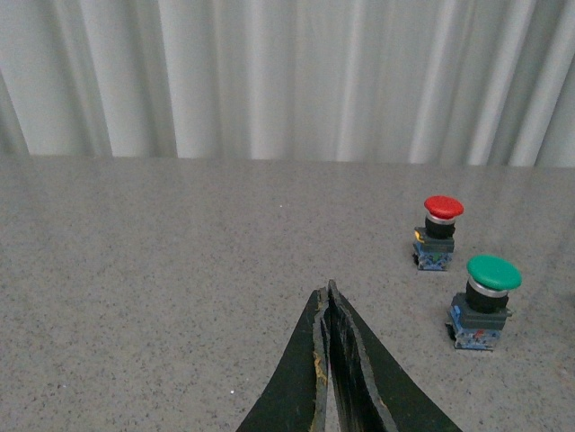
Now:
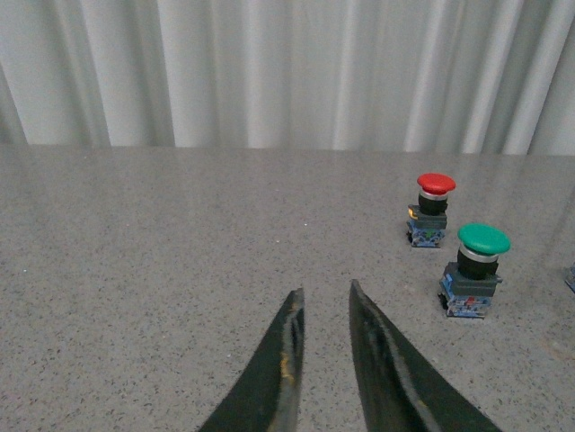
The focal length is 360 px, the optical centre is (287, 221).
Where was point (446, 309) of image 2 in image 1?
[453, 340]
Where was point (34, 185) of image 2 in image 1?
[36, 200]
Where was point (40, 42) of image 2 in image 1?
[42, 53]
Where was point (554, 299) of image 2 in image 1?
[565, 329]
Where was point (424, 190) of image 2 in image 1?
[431, 214]
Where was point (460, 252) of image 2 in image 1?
[469, 285]
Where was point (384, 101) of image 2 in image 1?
[390, 112]
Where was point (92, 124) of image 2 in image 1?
[95, 134]
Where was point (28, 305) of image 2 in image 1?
[28, 334]
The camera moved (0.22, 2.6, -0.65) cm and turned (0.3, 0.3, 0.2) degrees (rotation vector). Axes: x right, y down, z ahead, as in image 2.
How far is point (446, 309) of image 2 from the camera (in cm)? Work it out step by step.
In image 1: (453, 340)
Lens distortion: small
Without the rotation = (453, 340) rotated by (-0.3, -0.3, -0.2) degrees = (451, 341)
Disparity in y = 341 - 309 = 32 px
Pixels from centre = 341 - 221 = 120 px
Depth = (focal length × move down - pixels from centre × move ahead) / disparity = (360 × 2.6 - 120 × (-0.65)) / 32 = (936 - (-78)) / 32 = 1014 / 32 = 31.7 cm
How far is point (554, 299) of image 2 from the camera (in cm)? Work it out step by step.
In image 1: (565, 329)
Lens distortion: small
Without the rotation = (565, 329) rotated by (-0.3, -0.3, -0.2) degrees = (563, 330)
Disparity in y = 330 - 299 = 31 px
Pixels from centre = 330 - 221 = 109 px
Depth = (focal length × move down - pixels from centre × move ahead) / disparity = (360 × 2.6 - 109 × (-0.65)) / 31 = (936 - (-70.85)) / 31 = 1006.85 / 31 = 32.5 cm
